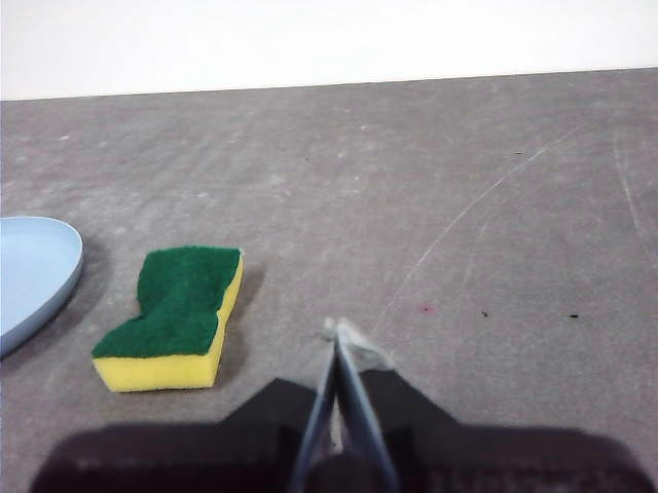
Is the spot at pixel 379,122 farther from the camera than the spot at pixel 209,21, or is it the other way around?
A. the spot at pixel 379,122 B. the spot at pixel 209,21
B
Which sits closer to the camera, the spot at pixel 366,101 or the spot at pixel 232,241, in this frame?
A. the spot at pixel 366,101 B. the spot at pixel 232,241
B
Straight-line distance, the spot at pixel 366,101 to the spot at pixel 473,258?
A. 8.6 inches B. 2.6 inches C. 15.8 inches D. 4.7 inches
C
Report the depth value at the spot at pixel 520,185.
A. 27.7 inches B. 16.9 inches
B
